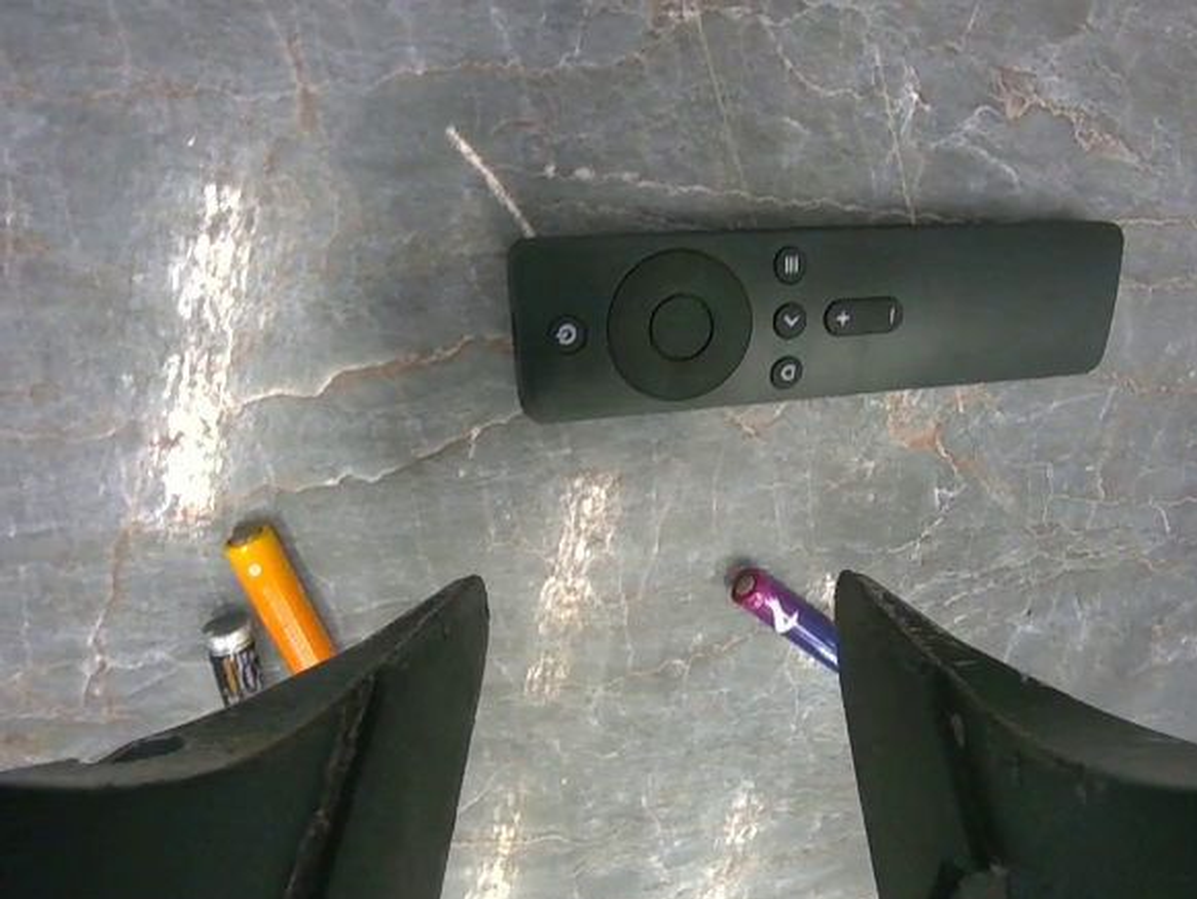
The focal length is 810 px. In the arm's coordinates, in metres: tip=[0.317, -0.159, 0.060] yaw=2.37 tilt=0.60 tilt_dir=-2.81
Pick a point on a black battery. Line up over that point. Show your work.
Black battery: pixel (231, 638)
Spot straight below the gripper: (596, 509)
Gap right in the picture: about -0.082 m
Gap up in the picture: about -0.018 m
Picture right, in the arm's axes = (cos(yaw), sin(yaw)) = (cos(2.37), sin(2.37)) = (-0.717, 0.697)
Picture up, in the arm's axes = (-sin(yaw), cos(yaw)) = (-0.697, -0.717)
Move = gap right * picture right + gap up * picture up = -0.082 * (-0.717, 0.697) + (-0.018) * (-0.697, -0.717) = (0.071, -0.044) m
Goal = tip + move = (0.317, -0.159) + (0.071, -0.044) = (0.388, -0.203) m
Distance to move = sqrt(0.071^2 + (-0.044)^2) = 0.084 m
Lined up before moving (within 0.02 m)? 0.084 >= 0.02, so no
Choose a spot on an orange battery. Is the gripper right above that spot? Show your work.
Orange battery: pixel (254, 550)
Spot straight below the gripper: (596, 509)
Gap right in the picture: about -0.074 m
Gap up in the picture: about 0.002 m
Picture right, in the arm's axes = (cos(yaw), sin(yaw)) = (cos(2.37), sin(2.37)) = (-0.717, 0.697)
Picture up, in the arm's axes = (-sin(yaw), cos(yaw)) = (-0.697, -0.717)
Move = gap right * picture right + gap up * picture up = -0.074 * (-0.717, 0.697) + 0.002 * (-0.697, -0.717) = (0.052, -0.053) m
Goal = tip + move = (0.317, -0.159) + (0.052, -0.053) = (0.369, -0.212) m
Distance to move = sqrt(0.052^2 + (-0.053)^2) = 0.074 m
Lined up (within 0.02 m)? 0.074 >= 0.02, so no
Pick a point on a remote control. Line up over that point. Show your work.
Remote control: pixel (642, 324)
Spot straight below the gripper: (596, 509)
Gap right in the picture: about 0.008 m
Gap up in the picture: about 0.045 m
Picture right, in the arm's axes = (cos(yaw), sin(yaw)) = (cos(2.37), sin(2.37)) = (-0.717, 0.697)
Picture up, in the arm's axes = (-sin(yaw), cos(yaw)) = (-0.697, -0.717)
Move = gap right * picture right + gap up * picture up = 0.008 * (-0.717, 0.697) + 0.045 * (-0.697, -0.717) = (-0.037, -0.027) m
Goal = tip + move = (0.317, -0.159) + (-0.037, -0.027) = (0.280, -0.186) m
Distance to move = sqrt((-0.037)^2 + (-0.027)^2) = 0.046 m
Lined up before moving (within 0.02 m)? 0.046 >= 0.02, so no
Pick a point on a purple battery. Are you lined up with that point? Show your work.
Purple battery: pixel (755, 591)
Spot straight below the gripper: (596, 509)
Gap right in the picture: about 0.039 m
Gap up in the picture: about -0.025 m
Picture right, in the arm's axes = (cos(yaw), sin(yaw)) = (cos(2.37), sin(2.37)) = (-0.717, 0.697)
Picture up, in the arm's axes = (-sin(yaw), cos(yaw)) = (-0.697, -0.717)
Move = gap right * picture right + gap up * picture up = 0.039 * (-0.717, 0.697) + (-0.025) * (-0.697, -0.717) = (-0.011, 0.045) m
Goal = tip + move = (0.317, -0.159) + (-0.011, 0.045) = (0.306, -0.114) m
Distance to move = sqrt((-0.011)^2 + 0.045^2) = 0.046 m
Lined up (within 0.02 m)? 0.046 >= 0.02, so no
